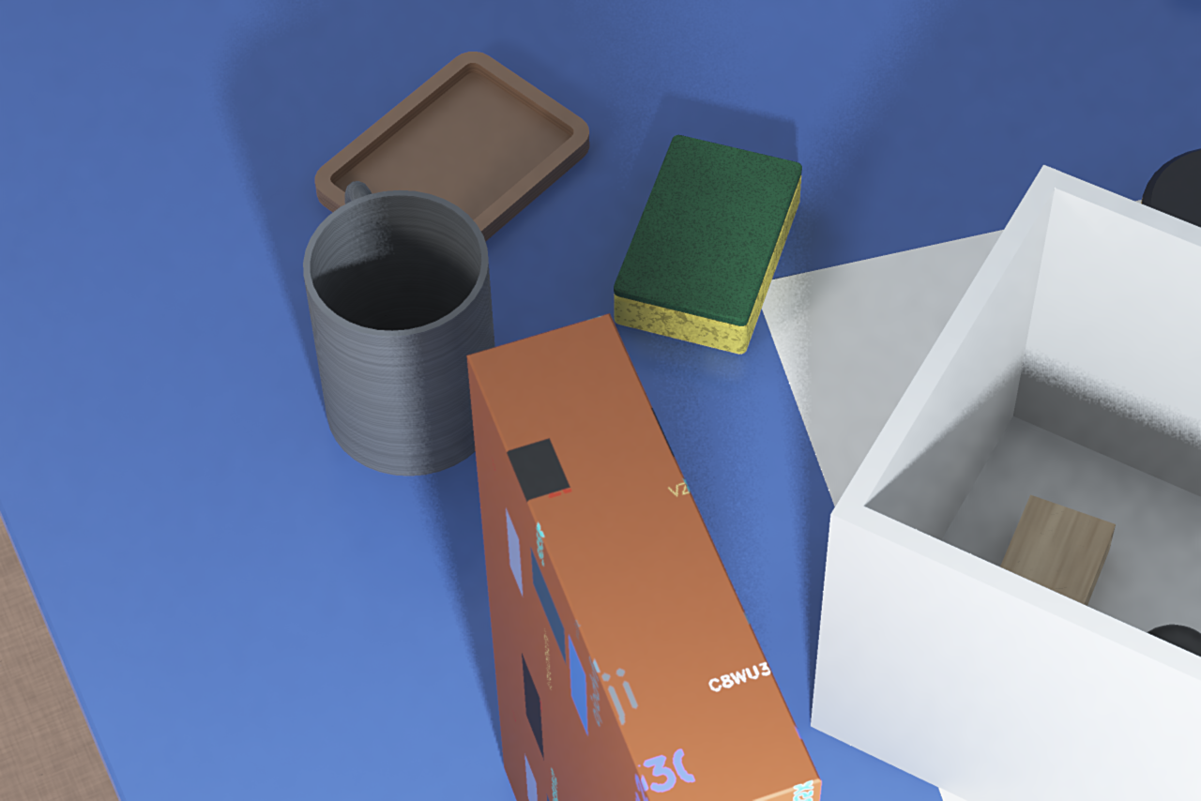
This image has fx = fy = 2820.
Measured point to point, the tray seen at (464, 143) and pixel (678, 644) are 0.56 m apart.
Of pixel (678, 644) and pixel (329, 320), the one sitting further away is pixel (329, 320).
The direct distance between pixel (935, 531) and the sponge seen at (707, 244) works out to 0.19 m.
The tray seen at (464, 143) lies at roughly 1.42 m from the camera.
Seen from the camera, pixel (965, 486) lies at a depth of 1.28 m.
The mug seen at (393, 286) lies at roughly 1.32 m from the camera.
